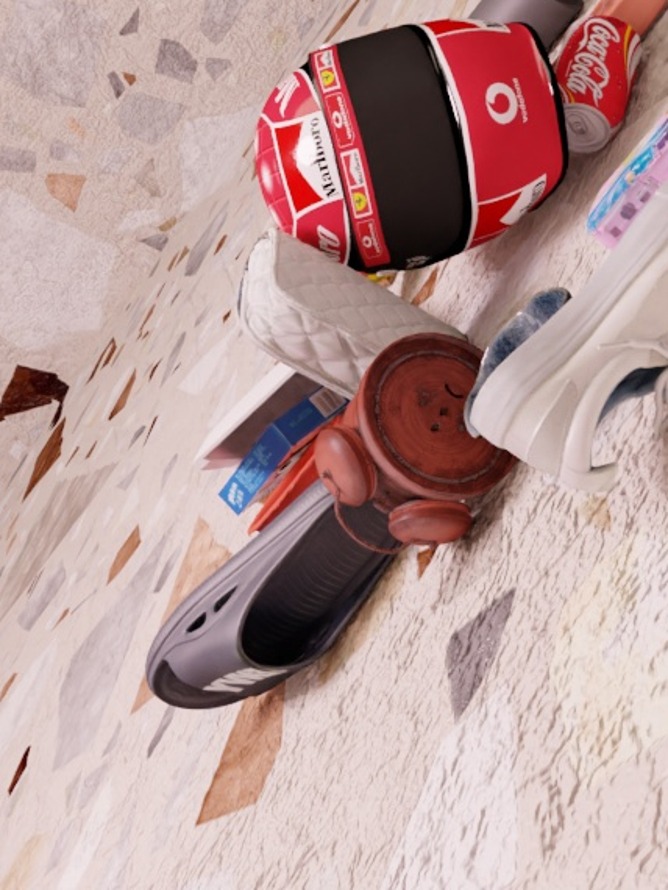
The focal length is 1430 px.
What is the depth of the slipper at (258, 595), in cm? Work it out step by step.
Edge pixels: (164, 702), (381, 511)
True size across the line of sight ≈ 21.6 cm
Apparent size = sqrt((381 - 164)^2 + (702 - 511)^2) = 289 px
Depth = focal length * true size / apparent size = 1430 * 21.6 / 289 = 106.9 cm
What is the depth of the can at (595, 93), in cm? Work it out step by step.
Edge pixels: (601, 16), (578, 154)
True size across the line of sight ≈ 11.2 cm
Apparent size = sqrt((601 - 578)^2 + (154 - 16)^2) = 140 px
Depth = focal length * true size / apparent size = 1430 * 11.2 / 140 = 114.4 cm
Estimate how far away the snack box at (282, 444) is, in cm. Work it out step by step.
Edge pixels: (330, 391), (225, 504)
True size across the line of sight ≈ 14.3 cm
Apparent size = sqrt((330 - 225)^2 + (504 - 391)^2) = 154 px
Depth = focal length * true size / apparent size = 1430 * 14.3 / 154 = 132.8 cm
